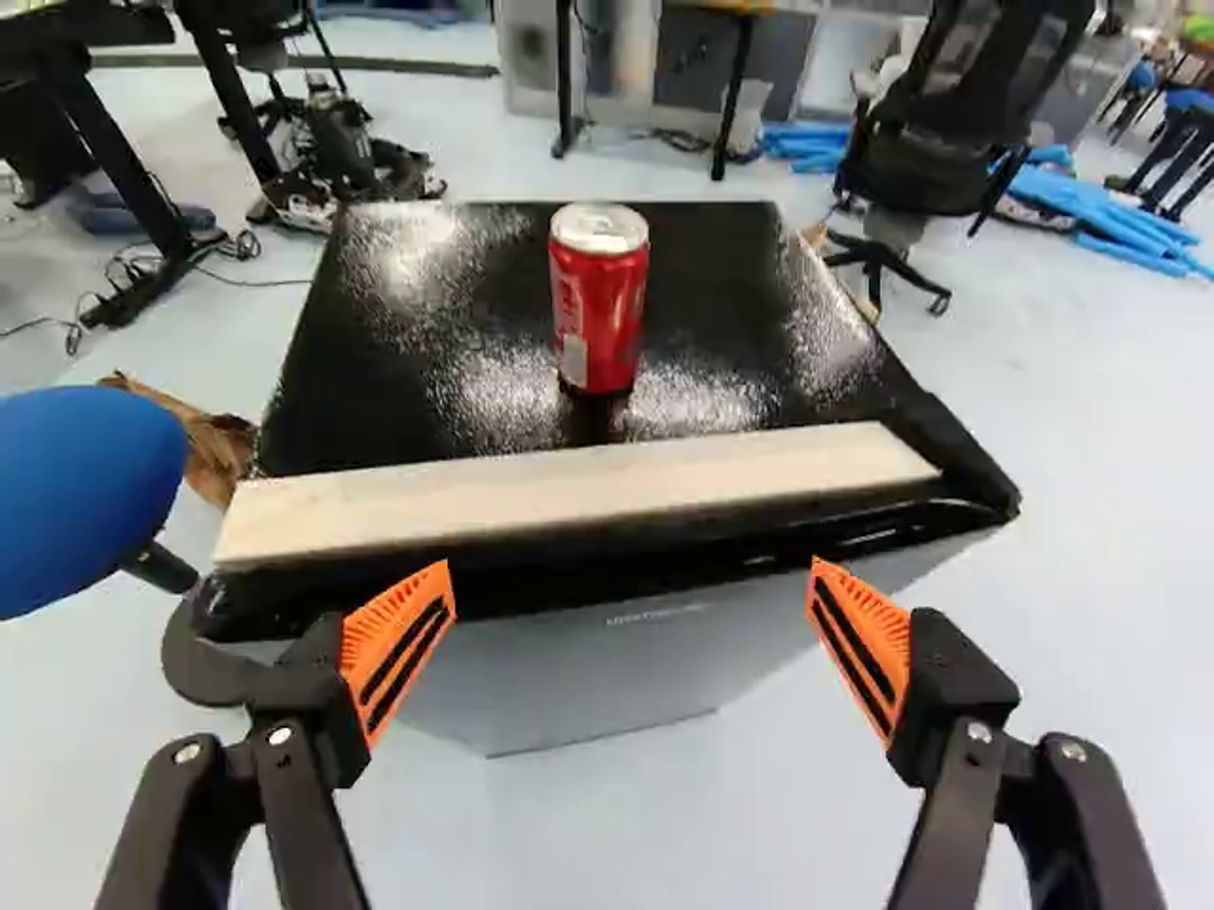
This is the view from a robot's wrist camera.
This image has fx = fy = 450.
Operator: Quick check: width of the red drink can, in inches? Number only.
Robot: 2.2
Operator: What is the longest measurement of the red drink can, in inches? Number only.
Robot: 4.6
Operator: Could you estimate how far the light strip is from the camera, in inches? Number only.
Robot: 10.8
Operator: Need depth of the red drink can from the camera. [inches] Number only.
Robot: 10.8
